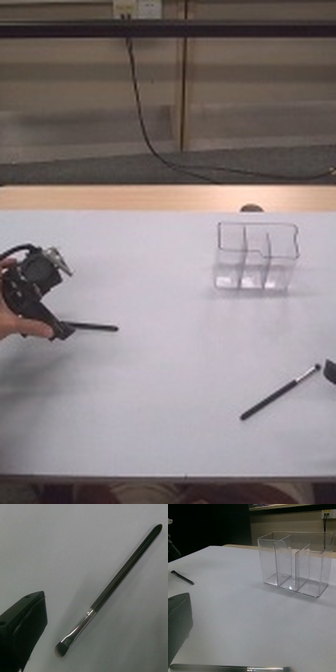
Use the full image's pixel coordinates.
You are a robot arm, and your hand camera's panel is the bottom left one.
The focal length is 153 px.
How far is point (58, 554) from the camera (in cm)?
14.9
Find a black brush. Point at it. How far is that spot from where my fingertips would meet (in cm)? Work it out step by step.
Where the fingertips would meet: at (109, 598), depth ≈ 11.4 cm
Black brush: at (112, 586), depth ≈ 14.1 cm
Ahead = object depth - fingertip depth = 14.1 - 11.4 = 2.7 cm
Right of the fingertips ≈ 0.5 cm
Down from the fingertips ≈ -0.9 cm
Total distance = √(ahead² + right² + down²) = √(2.7² + 0.5² + (-0.9)²) = 2.9 cm
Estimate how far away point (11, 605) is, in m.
0.147
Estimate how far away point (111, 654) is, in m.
0.140
